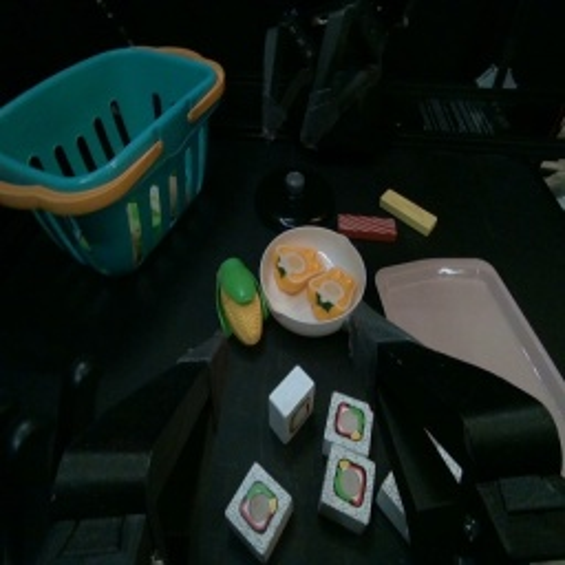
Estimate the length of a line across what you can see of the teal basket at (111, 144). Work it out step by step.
True size ≈ 29.3 cm
Edge pixels: (76, 258), (124, 50)
Apparent size = sqrt((124 - 76)^2 + (258 - 50)^2) = 213 px
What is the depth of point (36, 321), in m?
0.414
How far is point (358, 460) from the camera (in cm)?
28.6
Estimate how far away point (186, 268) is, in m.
0.459
